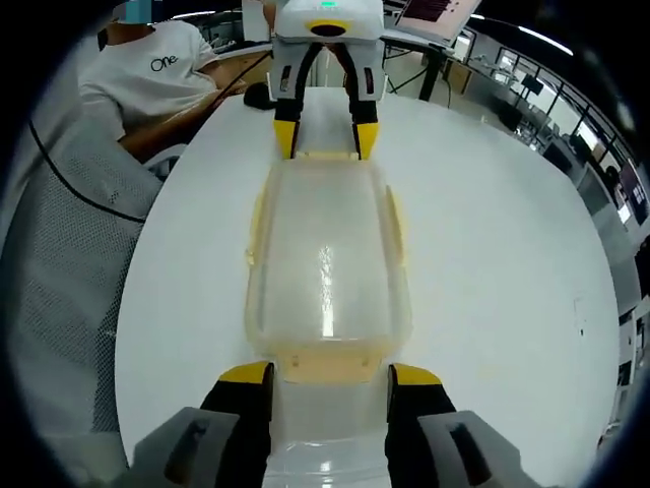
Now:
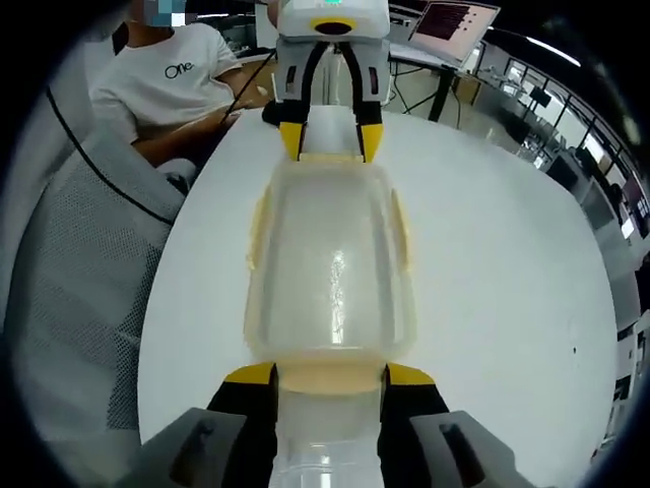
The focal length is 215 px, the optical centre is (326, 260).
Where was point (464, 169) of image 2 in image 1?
[457, 143]
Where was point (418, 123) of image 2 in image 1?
[409, 104]
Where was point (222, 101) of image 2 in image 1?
[207, 91]
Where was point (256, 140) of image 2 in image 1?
[237, 122]
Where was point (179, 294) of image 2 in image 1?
[152, 281]
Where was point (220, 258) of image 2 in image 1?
[194, 240]
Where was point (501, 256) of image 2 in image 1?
[503, 230]
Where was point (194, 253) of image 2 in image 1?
[168, 237]
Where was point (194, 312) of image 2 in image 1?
[166, 300]
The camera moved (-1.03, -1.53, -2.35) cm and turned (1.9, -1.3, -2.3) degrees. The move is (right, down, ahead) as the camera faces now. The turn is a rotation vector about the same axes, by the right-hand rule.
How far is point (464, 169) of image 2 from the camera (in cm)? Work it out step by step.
In image 1: (457, 143)
Lens distortion: too large to triangulate
Depth ≈ 28.3 cm
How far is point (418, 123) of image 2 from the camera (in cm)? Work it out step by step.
In image 1: (409, 104)
Lens distortion: too large to triangulate
Depth ≈ 34.8 cm
